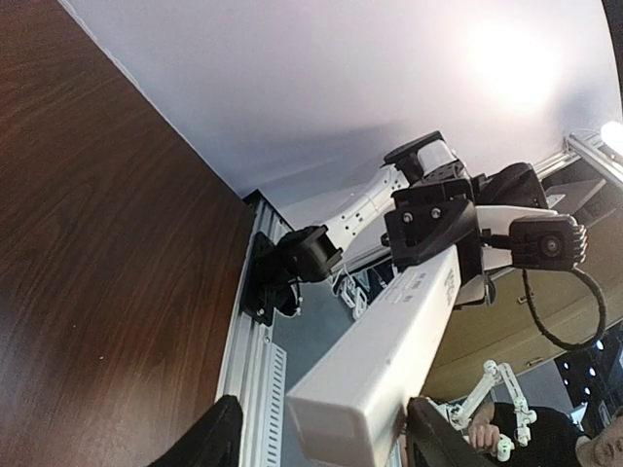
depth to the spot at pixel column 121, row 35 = 46.0 centimeters
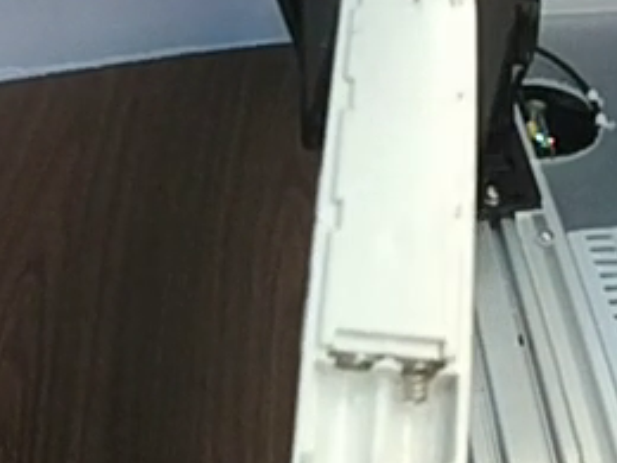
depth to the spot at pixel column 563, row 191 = 54.0 centimeters
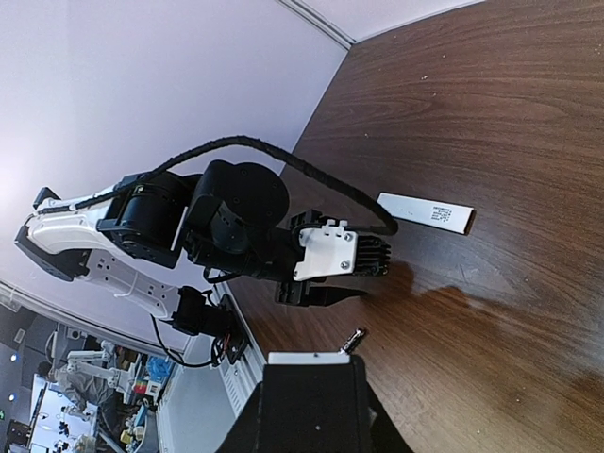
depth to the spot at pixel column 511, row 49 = 31.7 centimeters
